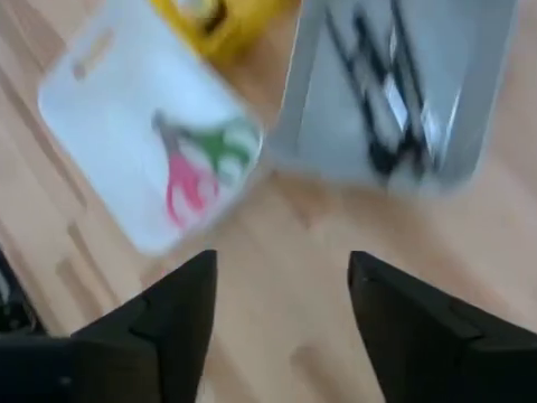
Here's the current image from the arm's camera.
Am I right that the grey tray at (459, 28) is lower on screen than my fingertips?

no

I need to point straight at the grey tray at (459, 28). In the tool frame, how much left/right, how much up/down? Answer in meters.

0.159 m right / 0.086 m up

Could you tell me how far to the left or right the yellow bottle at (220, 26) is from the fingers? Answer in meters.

0.036 m left

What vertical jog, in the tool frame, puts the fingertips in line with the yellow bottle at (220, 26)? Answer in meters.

0.089 m up

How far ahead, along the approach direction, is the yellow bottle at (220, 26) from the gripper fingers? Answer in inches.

9.9 in

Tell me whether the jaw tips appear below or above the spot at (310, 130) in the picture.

below

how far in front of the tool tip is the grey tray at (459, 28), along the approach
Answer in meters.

0.229 m

